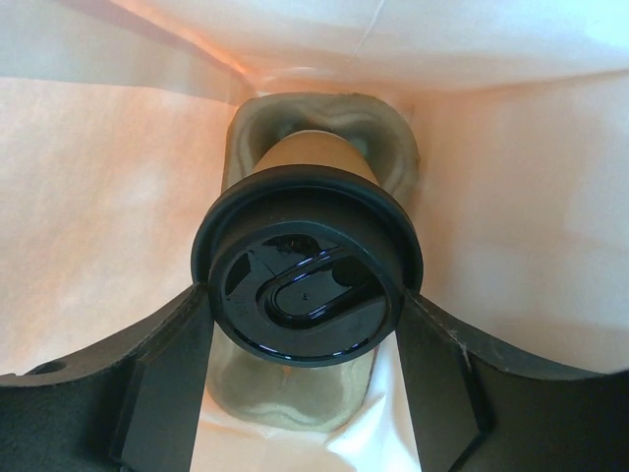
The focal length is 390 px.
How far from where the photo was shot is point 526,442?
0.058 m

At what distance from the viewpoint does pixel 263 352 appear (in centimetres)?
14.9

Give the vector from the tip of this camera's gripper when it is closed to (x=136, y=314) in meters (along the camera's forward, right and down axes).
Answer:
(0.050, -0.090, 0.021)

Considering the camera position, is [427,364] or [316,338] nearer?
[427,364]

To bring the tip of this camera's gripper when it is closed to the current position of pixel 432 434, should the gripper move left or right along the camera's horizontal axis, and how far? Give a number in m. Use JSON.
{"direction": "right", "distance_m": 0.032}

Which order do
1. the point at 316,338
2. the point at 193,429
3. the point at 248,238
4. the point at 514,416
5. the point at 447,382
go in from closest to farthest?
the point at 514,416 → the point at 447,382 → the point at 193,429 → the point at 248,238 → the point at 316,338

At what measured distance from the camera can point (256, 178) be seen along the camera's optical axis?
0.131 metres

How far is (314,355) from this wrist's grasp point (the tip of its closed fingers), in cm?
2.8

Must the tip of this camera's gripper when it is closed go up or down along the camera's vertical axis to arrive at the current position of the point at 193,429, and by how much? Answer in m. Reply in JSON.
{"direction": "down", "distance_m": 0.033}

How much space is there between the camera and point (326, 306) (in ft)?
0.467

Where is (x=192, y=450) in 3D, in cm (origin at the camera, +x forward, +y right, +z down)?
(10.1, -3.3, 5.6)

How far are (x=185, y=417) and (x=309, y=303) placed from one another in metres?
0.059

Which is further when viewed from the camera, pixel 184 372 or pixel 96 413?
pixel 184 372

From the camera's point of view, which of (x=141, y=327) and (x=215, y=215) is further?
(x=215, y=215)

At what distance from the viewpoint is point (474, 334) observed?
0.090 meters

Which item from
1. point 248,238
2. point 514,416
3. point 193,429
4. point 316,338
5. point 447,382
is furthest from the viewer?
point 316,338

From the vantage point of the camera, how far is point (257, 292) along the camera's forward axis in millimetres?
138

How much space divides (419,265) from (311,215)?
1.91 inches

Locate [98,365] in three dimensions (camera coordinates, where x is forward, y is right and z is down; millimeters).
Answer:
(66, -37, 22)

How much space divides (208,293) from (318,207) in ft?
0.149

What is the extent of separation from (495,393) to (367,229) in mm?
73

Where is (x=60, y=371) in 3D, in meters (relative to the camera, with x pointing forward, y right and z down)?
(0.057, -0.038, 0.020)

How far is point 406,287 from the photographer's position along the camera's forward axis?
13.9 cm

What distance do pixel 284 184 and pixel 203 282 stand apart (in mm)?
45

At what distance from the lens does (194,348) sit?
10.3cm

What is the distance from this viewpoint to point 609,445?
43 mm

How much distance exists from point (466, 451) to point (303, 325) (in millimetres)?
79
